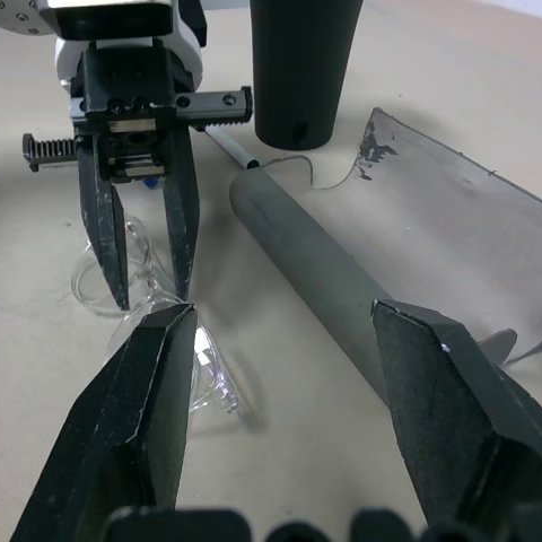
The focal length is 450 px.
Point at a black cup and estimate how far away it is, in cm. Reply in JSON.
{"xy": [302, 36], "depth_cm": 26.6}
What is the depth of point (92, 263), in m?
0.227
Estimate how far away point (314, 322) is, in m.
0.199
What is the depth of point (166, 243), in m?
0.238
